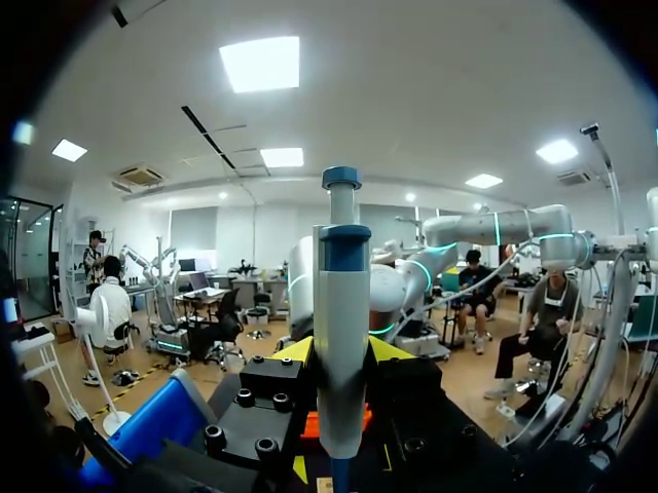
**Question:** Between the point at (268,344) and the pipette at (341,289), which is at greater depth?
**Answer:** Farther: the point at (268,344)

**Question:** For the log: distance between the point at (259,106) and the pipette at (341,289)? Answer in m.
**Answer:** 2.301 m or so.

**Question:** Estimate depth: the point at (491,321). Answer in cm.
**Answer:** Close to 312.6 cm.

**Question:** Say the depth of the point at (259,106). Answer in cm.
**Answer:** I'd say 166.0 cm.

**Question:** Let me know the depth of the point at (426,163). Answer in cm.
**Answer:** Approximately 311.6 cm.

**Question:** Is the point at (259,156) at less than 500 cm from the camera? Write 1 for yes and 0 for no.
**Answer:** 1

